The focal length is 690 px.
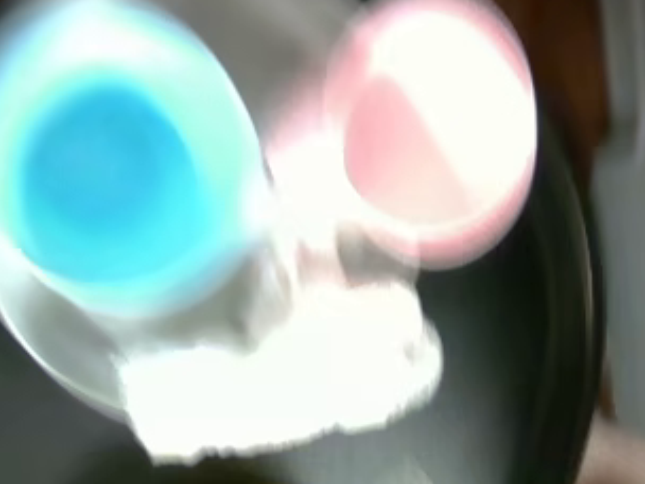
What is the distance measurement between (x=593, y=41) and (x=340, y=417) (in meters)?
0.229

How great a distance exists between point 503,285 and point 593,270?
0.047 metres

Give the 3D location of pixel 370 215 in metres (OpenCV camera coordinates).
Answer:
(0.015, -0.008, 0.222)

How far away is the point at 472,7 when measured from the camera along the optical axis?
341mm

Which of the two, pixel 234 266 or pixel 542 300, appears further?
pixel 542 300

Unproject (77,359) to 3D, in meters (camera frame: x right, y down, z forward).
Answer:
(-0.097, 0.047, 0.264)

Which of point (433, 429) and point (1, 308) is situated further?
point (433, 429)

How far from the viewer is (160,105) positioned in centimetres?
26.1

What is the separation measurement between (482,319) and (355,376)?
0.077m

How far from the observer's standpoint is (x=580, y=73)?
0.369 meters

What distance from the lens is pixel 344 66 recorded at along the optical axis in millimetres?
221

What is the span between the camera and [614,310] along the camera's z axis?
1.218ft

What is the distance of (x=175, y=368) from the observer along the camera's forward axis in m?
0.288

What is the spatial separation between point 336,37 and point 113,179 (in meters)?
0.114

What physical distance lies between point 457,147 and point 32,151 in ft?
0.496

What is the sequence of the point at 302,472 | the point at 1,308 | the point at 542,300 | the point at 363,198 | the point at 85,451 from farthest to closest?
the point at 542,300 > the point at 302,472 > the point at 85,451 > the point at 1,308 > the point at 363,198

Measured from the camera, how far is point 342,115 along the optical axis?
0.711ft

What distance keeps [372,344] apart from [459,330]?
0.052 m

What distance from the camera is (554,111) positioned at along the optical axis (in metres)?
0.364

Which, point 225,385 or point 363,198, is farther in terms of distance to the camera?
point 225,385

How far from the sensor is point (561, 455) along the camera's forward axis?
14.40 inches

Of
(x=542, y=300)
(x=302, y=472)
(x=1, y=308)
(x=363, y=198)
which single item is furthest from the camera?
(x=542, y=300)

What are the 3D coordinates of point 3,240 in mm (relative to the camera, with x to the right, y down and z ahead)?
(-118, -1, 246)
